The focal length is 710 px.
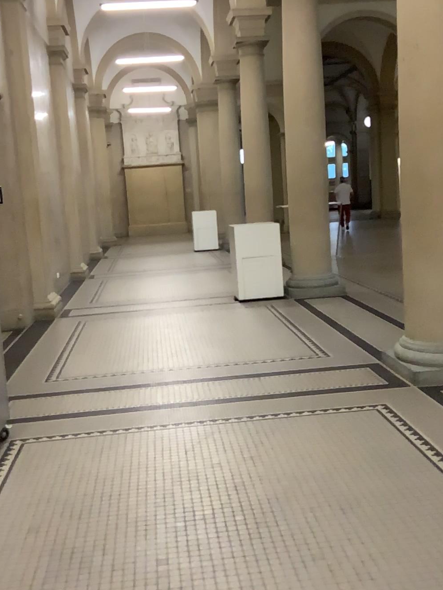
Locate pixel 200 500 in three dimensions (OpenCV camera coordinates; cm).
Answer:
(-10, 98, 340)

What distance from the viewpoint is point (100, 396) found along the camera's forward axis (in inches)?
193

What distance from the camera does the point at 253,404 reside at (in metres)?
4.75

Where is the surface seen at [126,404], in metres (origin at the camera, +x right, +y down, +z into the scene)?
(-0.64, 0.74, 4.80)

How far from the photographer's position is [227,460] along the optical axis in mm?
3865

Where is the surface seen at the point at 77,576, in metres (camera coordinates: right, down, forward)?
(-0.57, 1.10, 2.79)

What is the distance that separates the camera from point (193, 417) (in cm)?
459

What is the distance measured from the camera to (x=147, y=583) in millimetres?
2709

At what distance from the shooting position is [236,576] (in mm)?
2716

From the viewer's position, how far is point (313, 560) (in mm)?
2801

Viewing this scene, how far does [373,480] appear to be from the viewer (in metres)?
3.48

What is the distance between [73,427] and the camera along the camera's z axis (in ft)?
14.9
